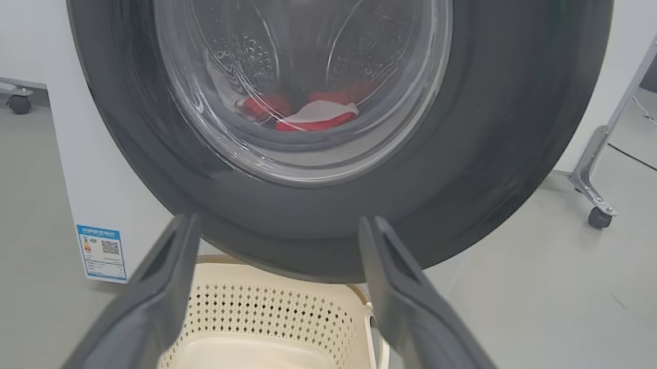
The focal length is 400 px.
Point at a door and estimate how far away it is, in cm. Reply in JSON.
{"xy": [525, 78], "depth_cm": 26.7}
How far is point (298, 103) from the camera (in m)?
0.530
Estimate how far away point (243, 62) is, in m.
0.501
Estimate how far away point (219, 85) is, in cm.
49.5
